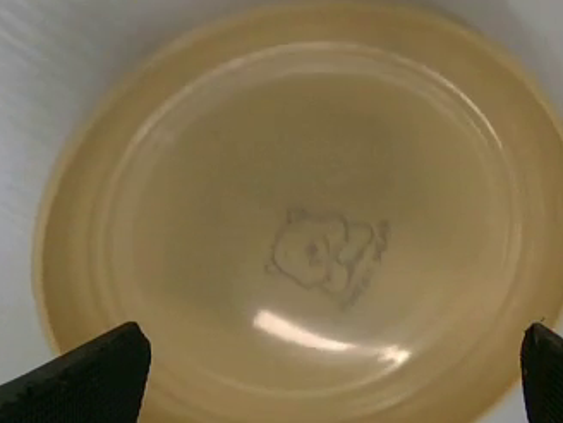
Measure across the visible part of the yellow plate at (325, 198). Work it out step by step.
Real span ≈ 19.4 cm
Opposite edges: (154, 57), (475, 418)
Span in the image = √((475 − 154)² + (418 − 57)²) = 483 px
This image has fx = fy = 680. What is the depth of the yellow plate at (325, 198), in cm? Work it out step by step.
Depth = focal length × real span ÷ span in the image = 680 × 19.4 ÷ 483 = 27.3 cm
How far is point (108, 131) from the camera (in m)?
0.23
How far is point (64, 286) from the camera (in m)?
0.24
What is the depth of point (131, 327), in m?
0.14
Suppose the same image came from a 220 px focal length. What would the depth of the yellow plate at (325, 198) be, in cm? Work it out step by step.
Depth = focal length × real span ÷ span in the image = 220 × 19.4 ÷ 483 = 8.8 cm
